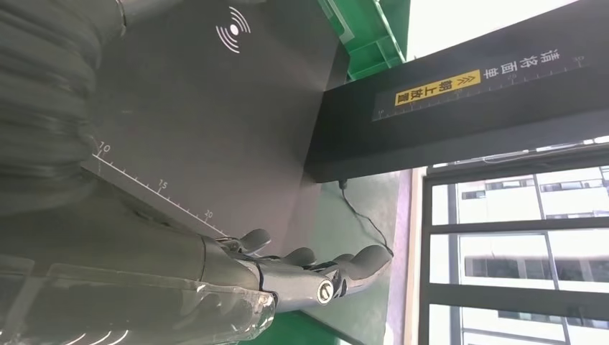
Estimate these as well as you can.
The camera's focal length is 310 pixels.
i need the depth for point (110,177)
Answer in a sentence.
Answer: From the viewpoint of this photo, point (110,177) is 0.217 m away.
